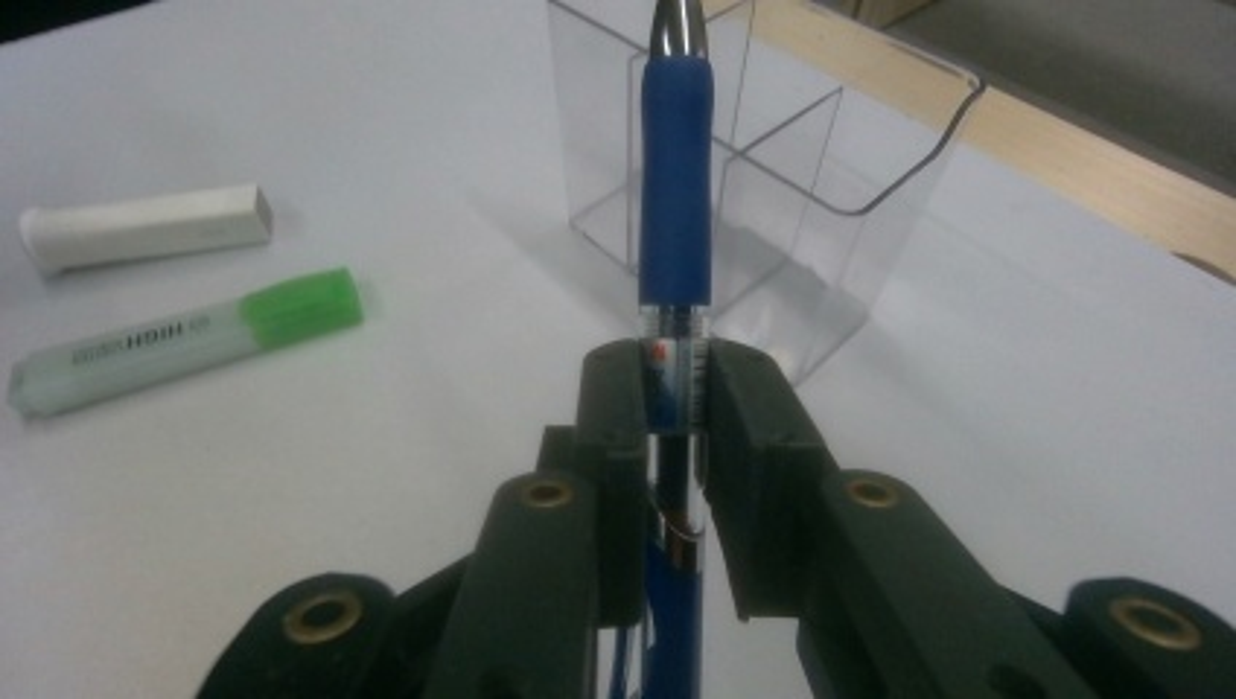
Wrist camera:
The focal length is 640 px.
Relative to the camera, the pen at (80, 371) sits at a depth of 22.4 cm.
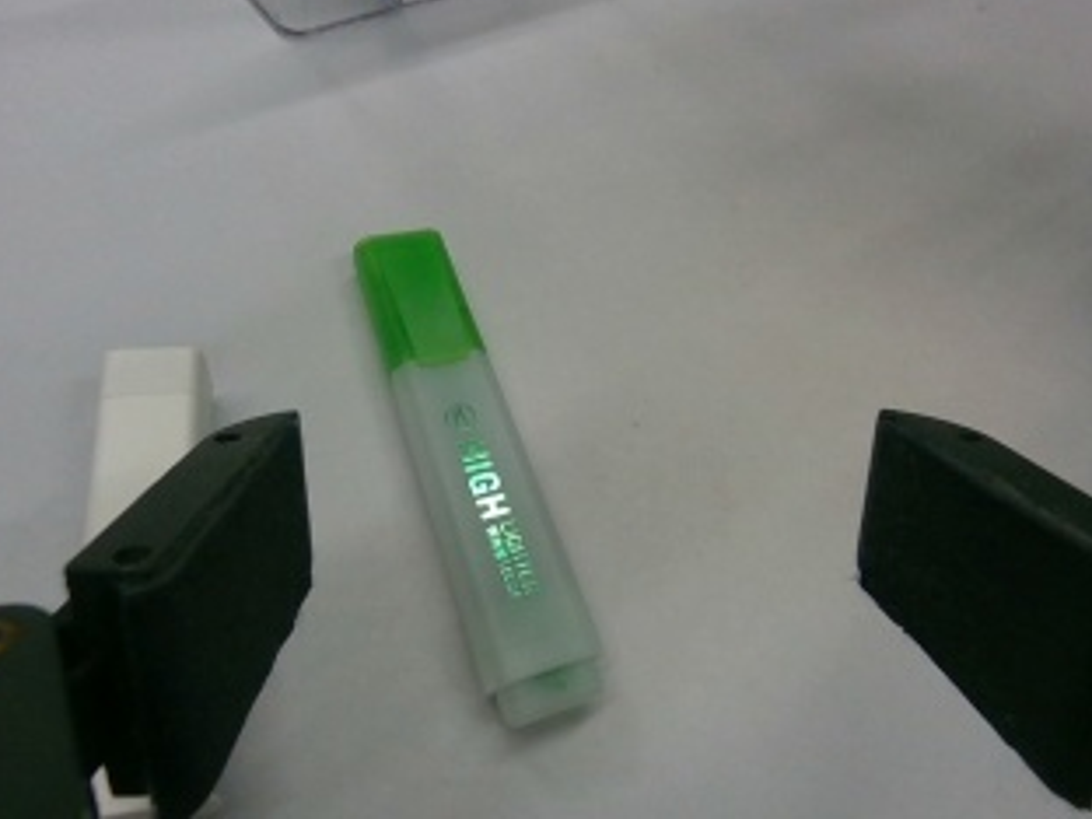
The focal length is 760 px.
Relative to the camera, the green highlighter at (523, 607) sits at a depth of 15.3 cm.
